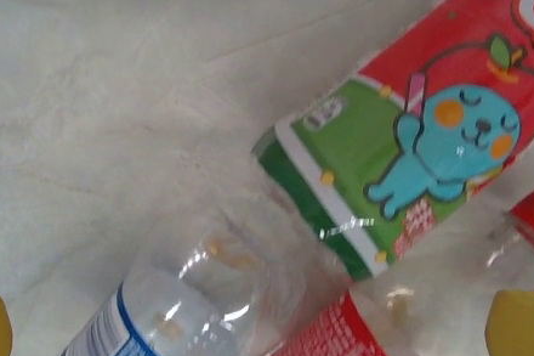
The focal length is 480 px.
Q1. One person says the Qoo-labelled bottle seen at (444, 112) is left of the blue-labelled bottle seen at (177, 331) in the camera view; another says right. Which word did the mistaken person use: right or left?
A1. left

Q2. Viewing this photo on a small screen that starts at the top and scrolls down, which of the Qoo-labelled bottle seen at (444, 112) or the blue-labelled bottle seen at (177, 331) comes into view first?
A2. the Qoo-labelled bottle

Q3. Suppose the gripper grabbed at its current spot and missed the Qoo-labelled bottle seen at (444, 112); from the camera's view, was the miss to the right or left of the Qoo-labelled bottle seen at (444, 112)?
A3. left

